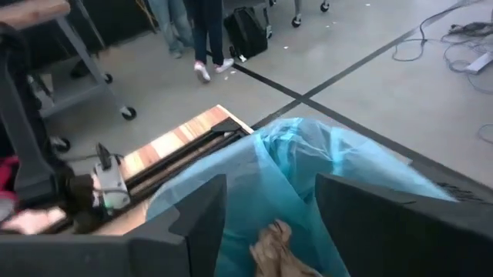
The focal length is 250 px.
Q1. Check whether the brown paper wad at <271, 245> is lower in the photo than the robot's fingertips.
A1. Yes.

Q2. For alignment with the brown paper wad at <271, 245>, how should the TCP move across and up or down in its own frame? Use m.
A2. Shift 0.01 m to the right and 0.14 m down.

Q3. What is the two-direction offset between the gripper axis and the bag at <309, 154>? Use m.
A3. In the end effector's frame, pointing the fingers straight at the bag at <309, 154> calls for a shift of 0.05 m to the right and 0.04 m down.

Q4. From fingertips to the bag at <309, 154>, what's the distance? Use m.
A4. 0.13 m from the fingertips.

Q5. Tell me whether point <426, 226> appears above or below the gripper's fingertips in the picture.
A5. In the picture, point <426, 226> is below the gripper's fingertips.

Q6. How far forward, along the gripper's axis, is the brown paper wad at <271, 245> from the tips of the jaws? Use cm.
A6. Something like 11 cm.

